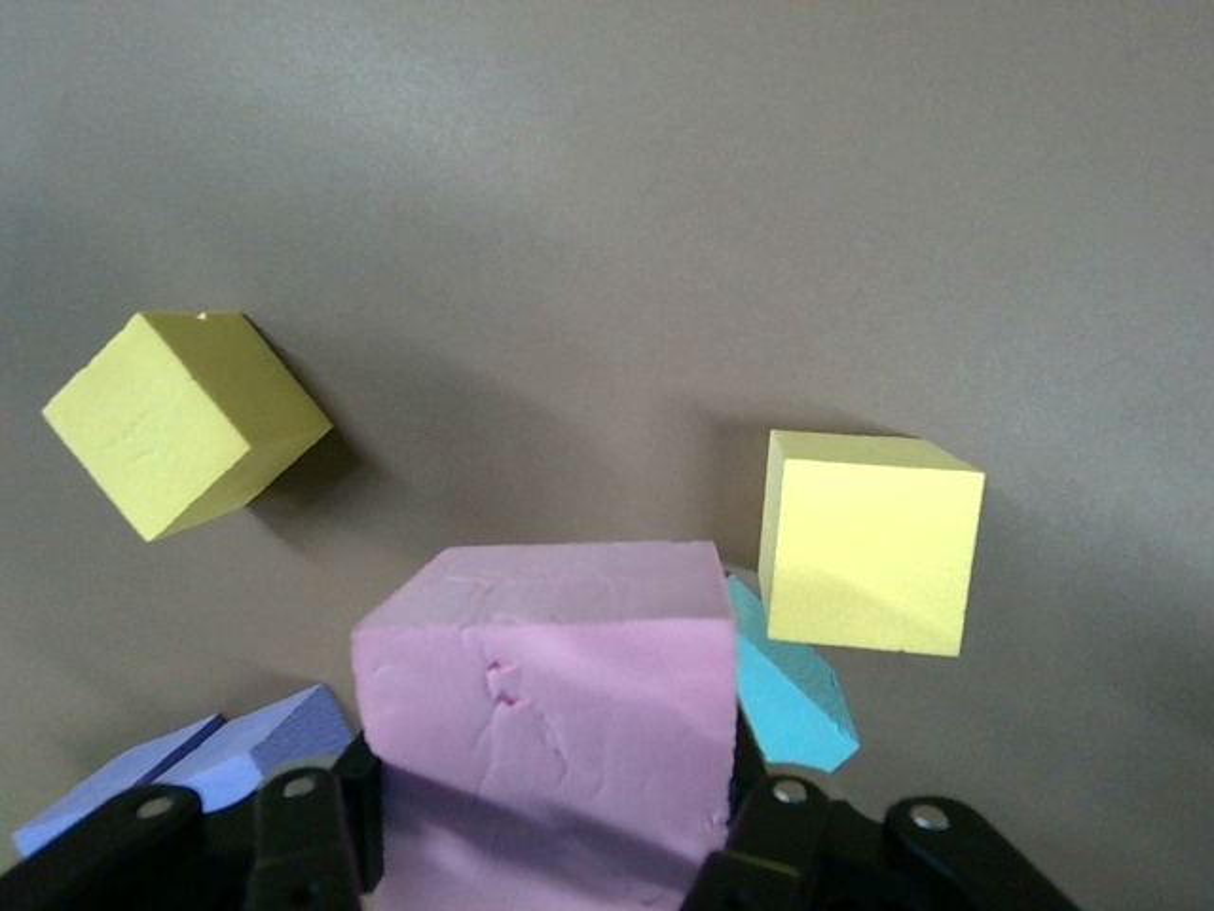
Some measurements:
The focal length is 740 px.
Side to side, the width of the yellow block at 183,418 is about 8 cm.
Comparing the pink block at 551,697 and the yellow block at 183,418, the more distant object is the yellow block.
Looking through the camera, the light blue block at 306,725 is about 32 cm away.
